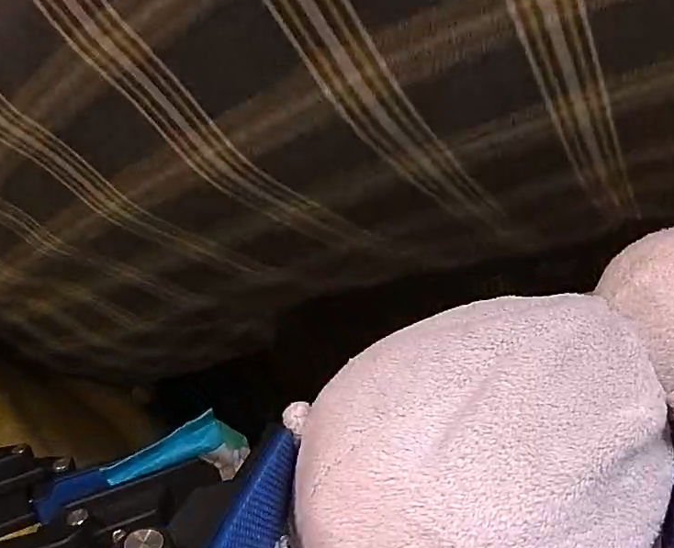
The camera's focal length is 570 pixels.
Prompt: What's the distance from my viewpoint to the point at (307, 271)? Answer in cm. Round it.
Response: ~20 cm

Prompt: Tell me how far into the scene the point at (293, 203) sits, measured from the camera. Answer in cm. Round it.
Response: ~15 cm

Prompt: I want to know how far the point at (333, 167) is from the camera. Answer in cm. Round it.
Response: ~14 cm

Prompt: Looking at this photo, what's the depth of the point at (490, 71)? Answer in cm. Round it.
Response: ~11 cm

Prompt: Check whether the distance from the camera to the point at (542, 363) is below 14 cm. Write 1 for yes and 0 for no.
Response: 1

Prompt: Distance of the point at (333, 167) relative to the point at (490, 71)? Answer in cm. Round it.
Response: ~4 cm

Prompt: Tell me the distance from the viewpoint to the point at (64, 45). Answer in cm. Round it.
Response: ~10 cm

